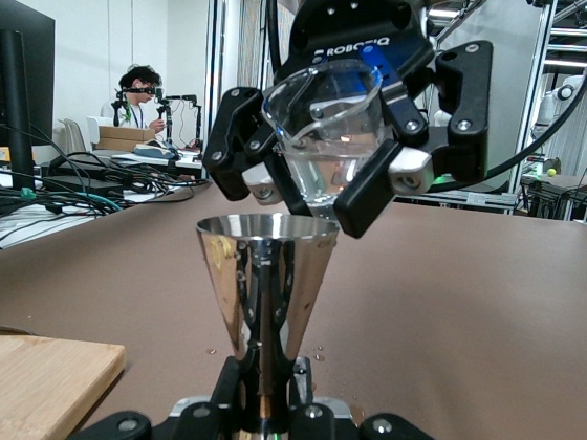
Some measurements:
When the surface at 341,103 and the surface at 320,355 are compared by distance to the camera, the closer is the surface at 341,103.
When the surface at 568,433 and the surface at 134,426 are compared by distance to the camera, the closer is the surface at 134,426.
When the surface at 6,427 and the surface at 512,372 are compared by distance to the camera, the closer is the surface at 6,427.
